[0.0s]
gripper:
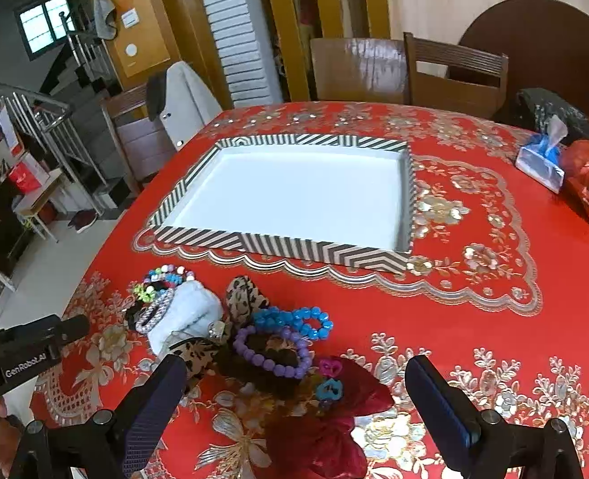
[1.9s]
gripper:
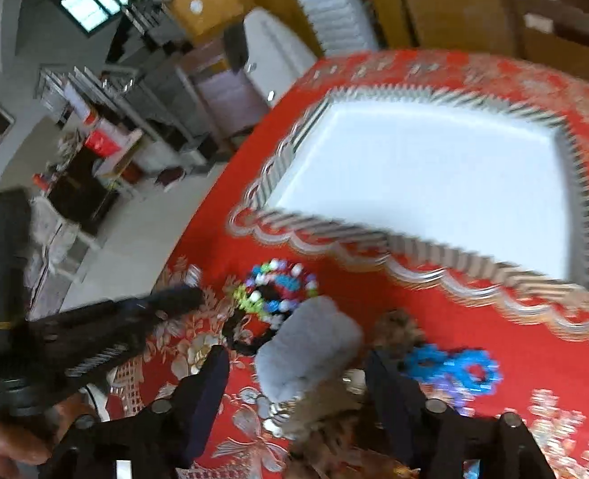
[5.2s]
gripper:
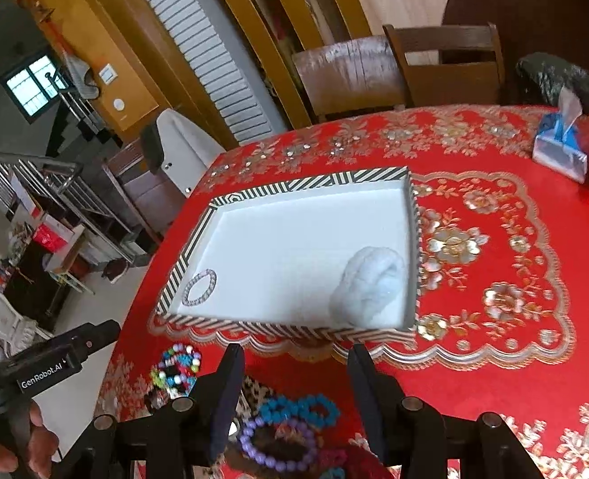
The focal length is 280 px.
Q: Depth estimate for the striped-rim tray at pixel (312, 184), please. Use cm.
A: 40.2
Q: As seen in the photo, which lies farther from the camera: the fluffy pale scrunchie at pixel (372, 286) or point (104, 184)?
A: point (104, 184)
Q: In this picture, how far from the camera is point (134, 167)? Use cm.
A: 94.1
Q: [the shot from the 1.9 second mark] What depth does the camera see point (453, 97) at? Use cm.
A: 26.8
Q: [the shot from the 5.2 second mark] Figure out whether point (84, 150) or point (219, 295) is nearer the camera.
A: point (219, 295)
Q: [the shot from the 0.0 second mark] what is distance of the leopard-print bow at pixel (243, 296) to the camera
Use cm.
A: 24.6
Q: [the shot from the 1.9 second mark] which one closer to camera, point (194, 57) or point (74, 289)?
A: point (194, 57)
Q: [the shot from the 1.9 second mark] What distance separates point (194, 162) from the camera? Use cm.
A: 217.1
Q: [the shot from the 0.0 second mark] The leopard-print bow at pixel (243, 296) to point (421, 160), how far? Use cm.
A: 35.8
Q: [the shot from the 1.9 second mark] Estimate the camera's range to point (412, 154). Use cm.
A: 27.6
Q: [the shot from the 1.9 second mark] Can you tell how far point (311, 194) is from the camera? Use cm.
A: 30.3
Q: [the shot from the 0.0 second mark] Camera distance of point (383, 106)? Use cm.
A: 58.2
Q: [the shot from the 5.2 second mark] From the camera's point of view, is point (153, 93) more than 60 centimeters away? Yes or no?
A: Yes.
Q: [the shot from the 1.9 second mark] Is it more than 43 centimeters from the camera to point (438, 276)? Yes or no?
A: No.
